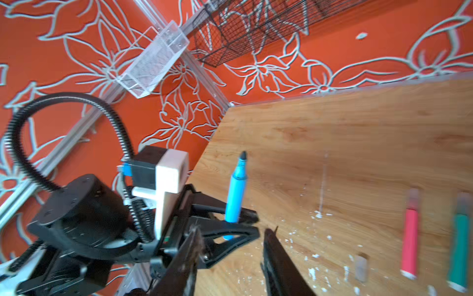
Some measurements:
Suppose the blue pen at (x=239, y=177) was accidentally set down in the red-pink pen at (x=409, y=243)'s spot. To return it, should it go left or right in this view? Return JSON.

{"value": "left"}

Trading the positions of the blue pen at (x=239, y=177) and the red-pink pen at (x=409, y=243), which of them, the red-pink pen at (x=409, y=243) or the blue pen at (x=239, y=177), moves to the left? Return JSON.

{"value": "the red-pink pen"}

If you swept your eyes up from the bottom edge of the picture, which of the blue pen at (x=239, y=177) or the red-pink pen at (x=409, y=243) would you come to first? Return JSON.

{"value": "the red-pink pen"}

